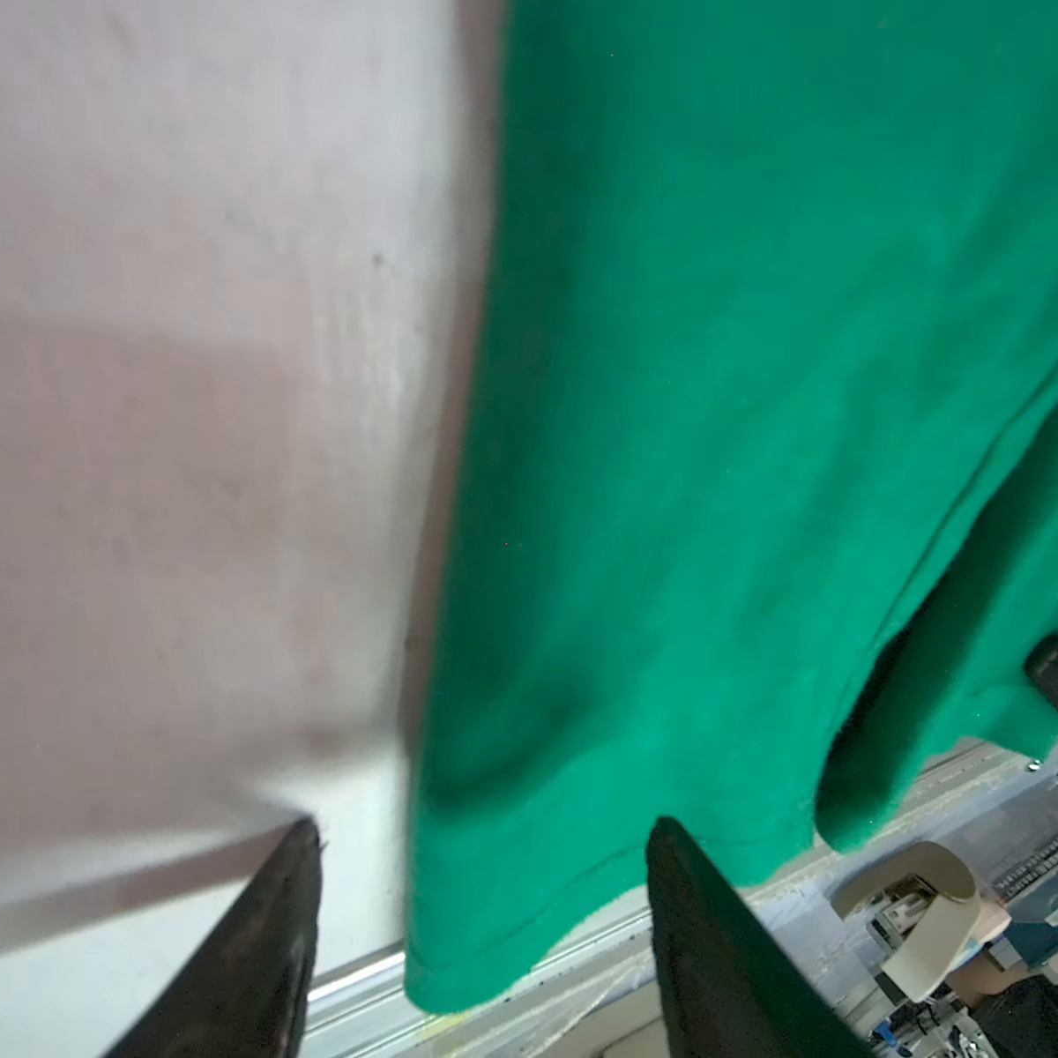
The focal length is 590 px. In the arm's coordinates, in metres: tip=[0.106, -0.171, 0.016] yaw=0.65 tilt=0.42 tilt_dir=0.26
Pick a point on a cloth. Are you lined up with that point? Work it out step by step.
Cloth: at (859, 248)
Where the gripper would land: (465, 832)
Offset right in the picture ≈ 0.044 m
Offset up in the picture ≈ 0.082 m
Picture right, in the arm's axes = (cos(yaw), sin(yaw)) = (cos(0.65), sin(0.65)) = (0.796, 0.605)
Picture up, in the arm's axes = (-sin(yaw), cos(yaw)) = (-0.605, 0.796)
Move = offset right · picture right + offset up · picture up = 0.044 · (0.796, 0.605) + 0.082 · (-0.605, 0.796) = (-0.015, 0.092) m
Goal = tip + move = (0.106, -0.171) + (-0.015, 0.092) = (0.091, -0.079) m
Distance to move = √((-0.015)² + 0.092²) = 0.093 m
Lined up (within 0.02 m)? 0.093 ≥ 0.02, so no
